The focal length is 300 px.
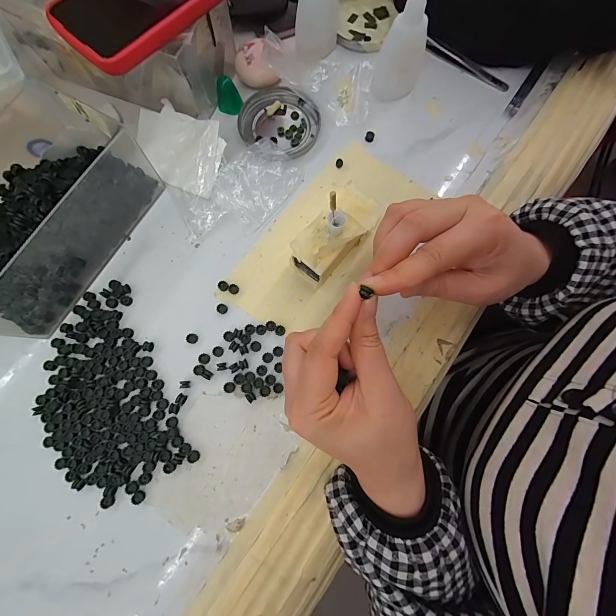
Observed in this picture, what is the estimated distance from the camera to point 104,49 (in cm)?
43.5

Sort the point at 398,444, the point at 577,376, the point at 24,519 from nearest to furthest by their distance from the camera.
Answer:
1. the point at 398,444
2. the point at 577,376
3. the point at 24,519

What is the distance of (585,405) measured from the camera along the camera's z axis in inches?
7.05

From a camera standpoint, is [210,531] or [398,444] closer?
[398,444]

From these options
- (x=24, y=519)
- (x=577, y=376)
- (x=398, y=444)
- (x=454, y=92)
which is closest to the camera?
(x=398, y=444)

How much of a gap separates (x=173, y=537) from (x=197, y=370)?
0.12 meters

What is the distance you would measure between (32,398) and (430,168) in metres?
0.40

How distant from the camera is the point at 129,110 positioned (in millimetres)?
314

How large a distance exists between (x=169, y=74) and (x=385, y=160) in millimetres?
204

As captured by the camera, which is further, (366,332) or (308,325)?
(308,325)

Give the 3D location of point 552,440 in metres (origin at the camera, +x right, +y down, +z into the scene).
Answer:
(0.147, 0.080, 0.183)

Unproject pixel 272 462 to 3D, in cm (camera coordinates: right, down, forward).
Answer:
(-2.8, 12.2, 24.0)

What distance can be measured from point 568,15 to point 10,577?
656 mm

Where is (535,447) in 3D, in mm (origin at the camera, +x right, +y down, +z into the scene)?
(140, 86, 187)

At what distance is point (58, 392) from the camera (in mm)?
247

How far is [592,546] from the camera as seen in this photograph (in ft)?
0.47

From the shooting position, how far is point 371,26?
1.101 feet

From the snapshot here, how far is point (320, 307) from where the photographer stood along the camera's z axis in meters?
0.27

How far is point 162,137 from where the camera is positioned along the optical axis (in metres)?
0.29

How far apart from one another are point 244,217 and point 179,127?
10.8 centimetres

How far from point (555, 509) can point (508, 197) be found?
25.2 cm

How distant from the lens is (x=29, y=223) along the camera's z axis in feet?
0.78

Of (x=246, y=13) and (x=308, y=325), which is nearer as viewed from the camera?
(x=308, y=325)
